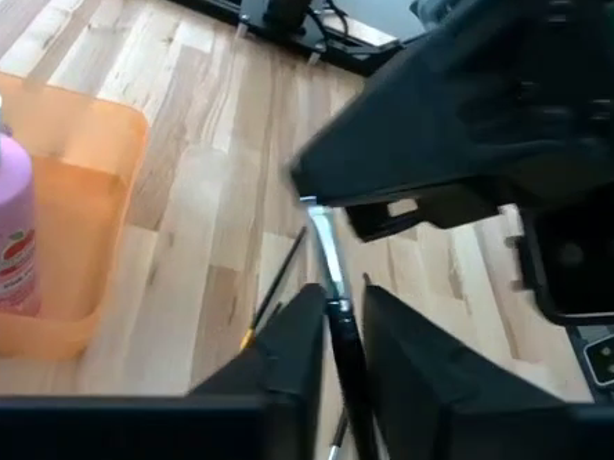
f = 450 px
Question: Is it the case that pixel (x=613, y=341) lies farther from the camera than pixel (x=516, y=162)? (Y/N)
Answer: Y

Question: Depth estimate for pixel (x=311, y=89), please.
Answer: about 602 mm

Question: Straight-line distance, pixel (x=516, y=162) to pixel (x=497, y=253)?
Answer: about 464 mm

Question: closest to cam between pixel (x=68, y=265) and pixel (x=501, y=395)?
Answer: pixel (x=501, y=395)

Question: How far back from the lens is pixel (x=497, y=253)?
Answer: about 538 mm

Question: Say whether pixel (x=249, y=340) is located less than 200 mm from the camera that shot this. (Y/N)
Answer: N

